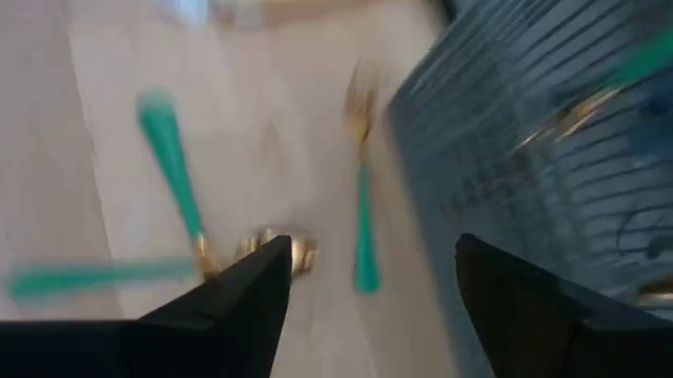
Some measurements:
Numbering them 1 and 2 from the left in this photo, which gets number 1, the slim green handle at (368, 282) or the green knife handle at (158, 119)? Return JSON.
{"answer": "the green knife handle"}
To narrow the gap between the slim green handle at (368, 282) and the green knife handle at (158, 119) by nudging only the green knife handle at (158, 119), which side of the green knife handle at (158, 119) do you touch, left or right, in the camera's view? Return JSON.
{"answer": "left"}
